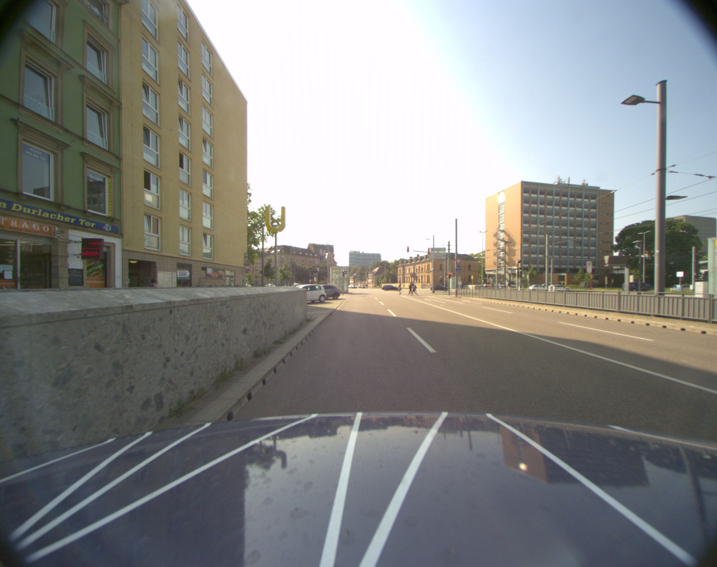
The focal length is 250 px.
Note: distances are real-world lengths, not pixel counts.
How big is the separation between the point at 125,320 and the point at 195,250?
21115 millimetres

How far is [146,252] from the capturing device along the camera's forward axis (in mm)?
15461

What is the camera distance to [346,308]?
16.3m

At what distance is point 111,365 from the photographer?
6.93 ft

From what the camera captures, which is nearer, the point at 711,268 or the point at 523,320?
the point at 523,320

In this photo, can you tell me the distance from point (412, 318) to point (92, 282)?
52.8ft

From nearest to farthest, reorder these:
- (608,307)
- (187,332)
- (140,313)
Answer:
(140,313) < (187,332) < (608,307)

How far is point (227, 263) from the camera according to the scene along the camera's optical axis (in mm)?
24857

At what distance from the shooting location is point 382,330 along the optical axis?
877 centimetres

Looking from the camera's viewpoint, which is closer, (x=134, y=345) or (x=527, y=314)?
(x=134, y=345)

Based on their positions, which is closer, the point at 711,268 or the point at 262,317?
the point at 262,317

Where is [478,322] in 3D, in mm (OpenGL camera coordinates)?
(4772, -1434, -10140)

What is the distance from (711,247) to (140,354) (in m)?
27.8

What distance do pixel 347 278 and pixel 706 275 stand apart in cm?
3319

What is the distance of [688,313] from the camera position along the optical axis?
28.3ft

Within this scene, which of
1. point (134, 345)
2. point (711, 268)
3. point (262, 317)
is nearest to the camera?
point (134, 345)

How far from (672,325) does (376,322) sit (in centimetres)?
1047

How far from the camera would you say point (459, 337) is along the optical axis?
24.2 ft

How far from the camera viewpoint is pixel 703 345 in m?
6.59

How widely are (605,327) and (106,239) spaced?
23.1 m

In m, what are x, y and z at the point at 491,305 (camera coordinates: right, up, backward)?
(9.68, -1.39, -18.51)

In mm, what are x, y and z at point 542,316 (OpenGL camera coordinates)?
(8854, -1471, -12240)

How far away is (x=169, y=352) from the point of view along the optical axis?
2756 mm
